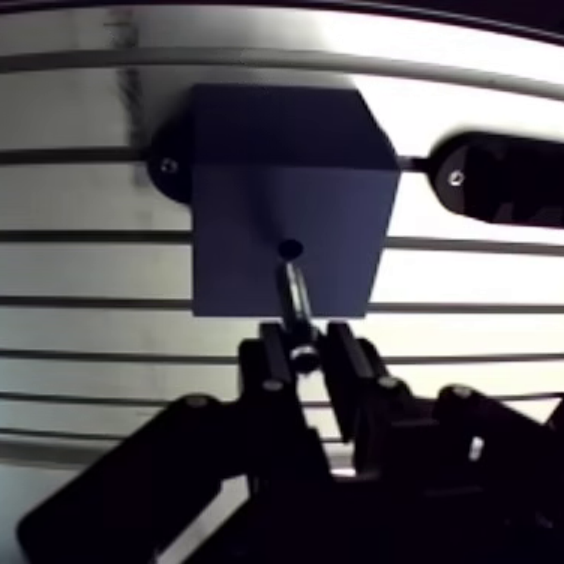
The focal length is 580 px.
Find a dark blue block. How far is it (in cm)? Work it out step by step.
Position in the image: (294, 167)
Endpoints: (192, 201), (393, 201)
Size in the image = 393 − 192 = 201 px
True size ≈ 7.3 cm
Depth = focal length × true size ÷ size in the image = 580 × 7.3 ÷ 201 = 21.1 cm
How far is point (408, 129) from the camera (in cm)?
25.4
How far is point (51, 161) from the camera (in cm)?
27.3
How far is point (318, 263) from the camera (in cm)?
22.1
